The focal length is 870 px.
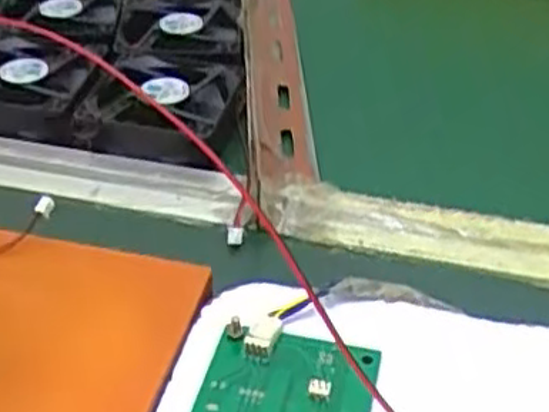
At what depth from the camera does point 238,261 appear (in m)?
0.420

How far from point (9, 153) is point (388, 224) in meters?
0.222

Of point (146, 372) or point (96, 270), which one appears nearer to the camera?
point (146, 372)

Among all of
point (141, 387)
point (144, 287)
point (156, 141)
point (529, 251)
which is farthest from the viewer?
point (156, 141)

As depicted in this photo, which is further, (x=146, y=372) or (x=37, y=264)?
(x=37, y=264)

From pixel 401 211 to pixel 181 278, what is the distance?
130mm

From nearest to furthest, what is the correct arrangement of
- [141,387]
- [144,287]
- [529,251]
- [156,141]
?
1. [141,387]
2. [144,287]
3. [529,251]
4. [156,141]

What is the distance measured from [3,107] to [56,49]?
0.054 meters

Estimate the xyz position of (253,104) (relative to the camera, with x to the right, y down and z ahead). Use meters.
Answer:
(-0.012, -0.057, 0.486)

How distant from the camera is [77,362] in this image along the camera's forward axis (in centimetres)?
33.0

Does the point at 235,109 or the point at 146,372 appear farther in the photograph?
the point at 235,109

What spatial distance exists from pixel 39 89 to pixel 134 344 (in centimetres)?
23.3

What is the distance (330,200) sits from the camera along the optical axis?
0.450 metres

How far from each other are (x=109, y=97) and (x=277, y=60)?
0.116 meters

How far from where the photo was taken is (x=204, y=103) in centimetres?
50.5

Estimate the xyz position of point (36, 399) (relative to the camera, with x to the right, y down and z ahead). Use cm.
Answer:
(-8.8, 7.2, 32.0)

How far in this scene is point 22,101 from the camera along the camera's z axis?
0.491 metres

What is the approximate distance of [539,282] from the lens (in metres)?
0.408

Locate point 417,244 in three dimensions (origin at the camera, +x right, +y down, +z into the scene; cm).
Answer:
(7.1, 1.9, 43.1)

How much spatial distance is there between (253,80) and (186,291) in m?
0.177

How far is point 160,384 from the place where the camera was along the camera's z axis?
1.078ft

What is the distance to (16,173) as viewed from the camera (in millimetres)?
474

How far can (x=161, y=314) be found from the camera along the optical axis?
351 millimetres
